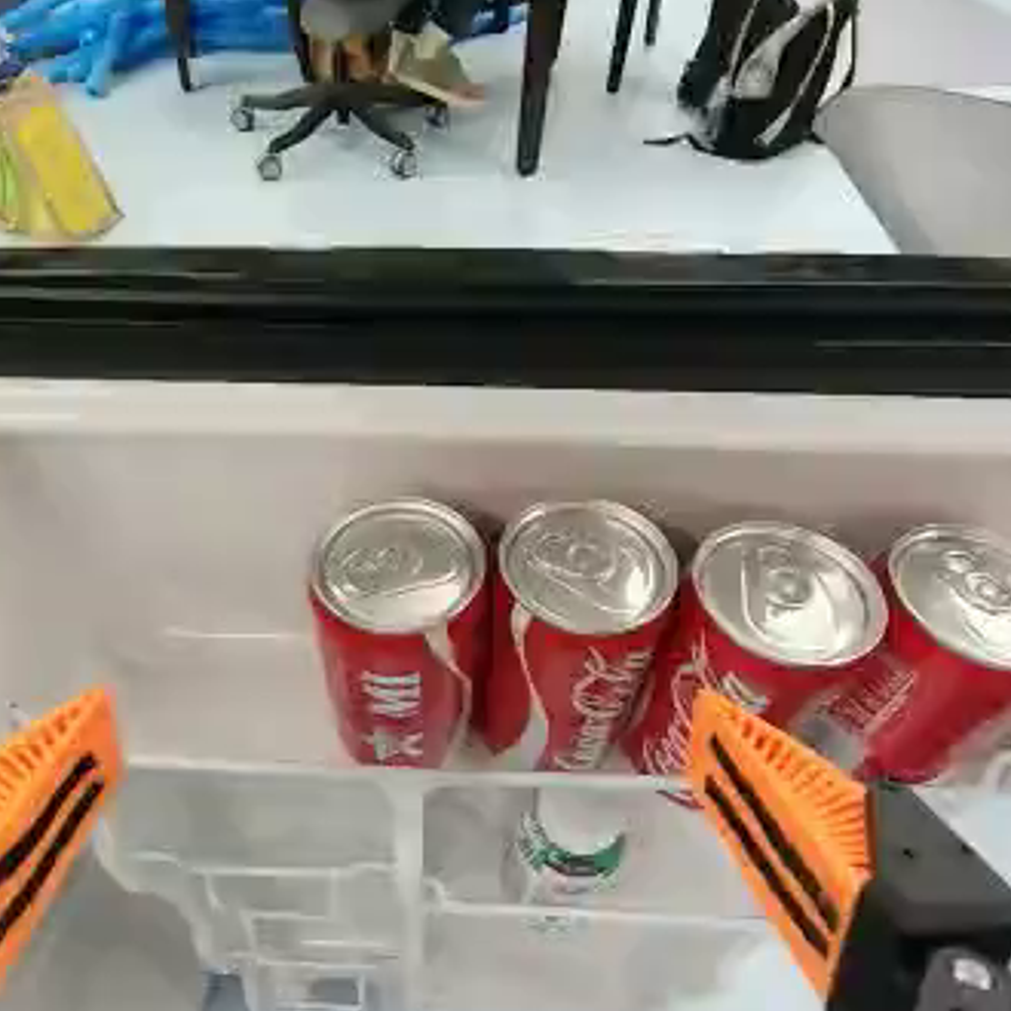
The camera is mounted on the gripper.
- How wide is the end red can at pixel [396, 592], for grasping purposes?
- Around 2.0in across.
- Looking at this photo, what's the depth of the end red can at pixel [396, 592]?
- The depth is 8.6in.
